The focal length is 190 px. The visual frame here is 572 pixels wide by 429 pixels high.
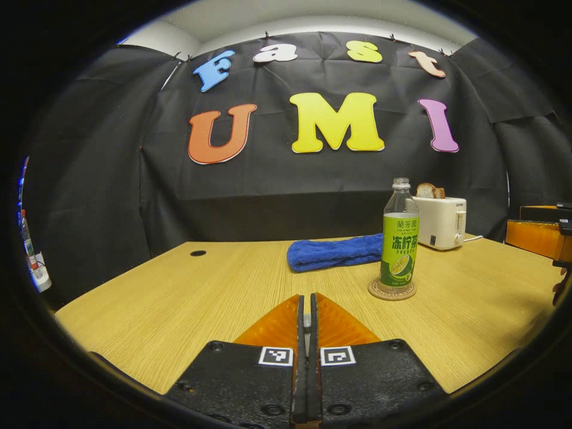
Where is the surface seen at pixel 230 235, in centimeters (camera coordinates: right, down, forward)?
(-20.5, 8.5, 68.0)

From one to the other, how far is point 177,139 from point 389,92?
91.3 centimetres

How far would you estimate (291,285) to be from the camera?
1.075 feet

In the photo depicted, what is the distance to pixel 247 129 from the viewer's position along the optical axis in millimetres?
641

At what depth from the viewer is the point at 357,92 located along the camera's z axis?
1.830 feet

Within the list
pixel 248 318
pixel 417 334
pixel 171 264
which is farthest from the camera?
pixel 171 264

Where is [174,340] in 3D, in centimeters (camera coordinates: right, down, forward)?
(-14.5, 17.3, 15.4)

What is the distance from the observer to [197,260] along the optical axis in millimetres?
477

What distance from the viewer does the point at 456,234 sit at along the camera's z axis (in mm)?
331

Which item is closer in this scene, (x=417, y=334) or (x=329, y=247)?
(x=417, y=334)

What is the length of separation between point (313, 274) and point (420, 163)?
0.586 m

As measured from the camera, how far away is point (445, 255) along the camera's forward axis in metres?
0.337

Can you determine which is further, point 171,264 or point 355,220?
point 355,220

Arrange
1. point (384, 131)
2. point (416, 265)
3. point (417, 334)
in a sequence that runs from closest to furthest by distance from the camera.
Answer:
point (417, 334) < point (416, 265) < point (384, 131)

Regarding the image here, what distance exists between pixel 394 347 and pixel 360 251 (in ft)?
1.191

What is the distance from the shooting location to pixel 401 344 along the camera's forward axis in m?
0.057

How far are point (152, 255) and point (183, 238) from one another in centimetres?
22.7

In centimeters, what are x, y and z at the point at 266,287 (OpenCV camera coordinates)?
(-3.8, 15.0, 32.2)

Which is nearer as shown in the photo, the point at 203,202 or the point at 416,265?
the point at 416,265

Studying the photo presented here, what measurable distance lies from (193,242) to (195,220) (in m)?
0.097

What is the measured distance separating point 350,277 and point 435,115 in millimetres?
778

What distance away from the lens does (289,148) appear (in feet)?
2.043

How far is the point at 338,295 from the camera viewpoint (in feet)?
0.893
